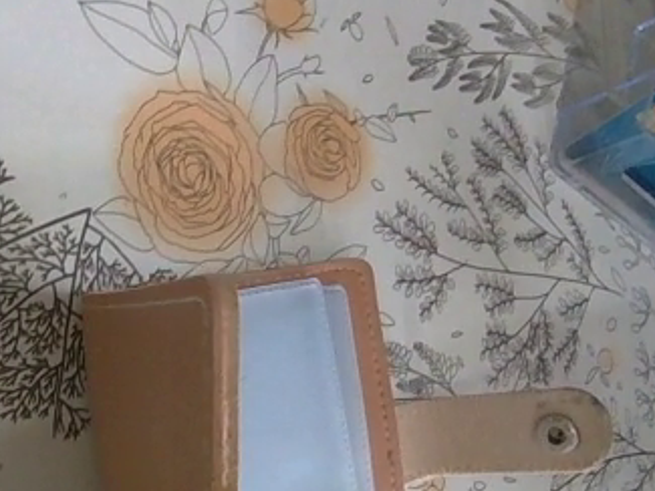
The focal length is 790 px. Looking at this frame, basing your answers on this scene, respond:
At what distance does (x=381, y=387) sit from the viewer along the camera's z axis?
0.204 m

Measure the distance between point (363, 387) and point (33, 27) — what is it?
0.380ft

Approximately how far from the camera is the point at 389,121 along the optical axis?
229 mm

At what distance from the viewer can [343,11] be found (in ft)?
0.728

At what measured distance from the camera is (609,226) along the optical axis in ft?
0.978

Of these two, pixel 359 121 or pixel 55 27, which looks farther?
pixel 359 121

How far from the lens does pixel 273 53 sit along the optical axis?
7.99 inches

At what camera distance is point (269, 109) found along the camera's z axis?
200 mm

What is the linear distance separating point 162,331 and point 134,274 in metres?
0.049

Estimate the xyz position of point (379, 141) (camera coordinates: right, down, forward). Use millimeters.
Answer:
(14, -29, 225)

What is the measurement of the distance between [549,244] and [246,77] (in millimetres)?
127

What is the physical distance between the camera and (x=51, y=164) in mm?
159

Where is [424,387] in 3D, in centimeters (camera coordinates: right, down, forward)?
(2.6, 4.0, 22.5)

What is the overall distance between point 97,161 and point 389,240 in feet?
0.293

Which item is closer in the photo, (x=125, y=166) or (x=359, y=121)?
(x=125, y=166)

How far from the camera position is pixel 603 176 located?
282 millimetres

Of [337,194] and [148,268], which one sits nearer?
[148,268]
